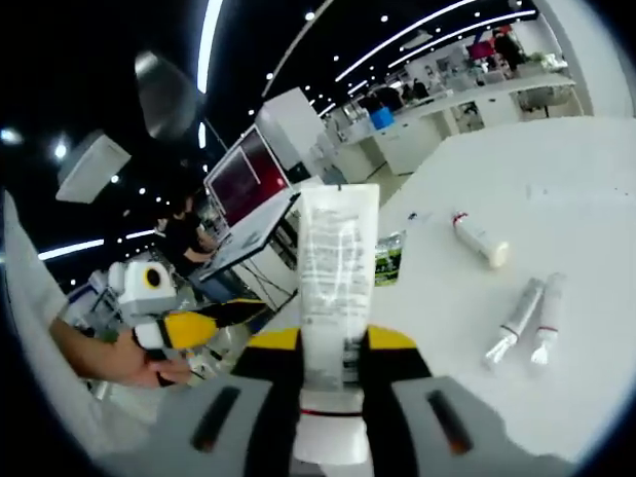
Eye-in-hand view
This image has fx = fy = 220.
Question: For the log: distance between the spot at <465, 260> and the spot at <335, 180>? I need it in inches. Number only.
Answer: 170.0

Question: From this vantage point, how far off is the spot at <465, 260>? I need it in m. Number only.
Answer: 0.297

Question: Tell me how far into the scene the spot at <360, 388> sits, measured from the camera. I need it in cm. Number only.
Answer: 9.3

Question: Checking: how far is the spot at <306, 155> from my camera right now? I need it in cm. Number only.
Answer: 454.1

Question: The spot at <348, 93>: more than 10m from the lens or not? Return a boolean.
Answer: false

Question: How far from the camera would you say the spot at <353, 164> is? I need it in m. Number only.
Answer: 3.710

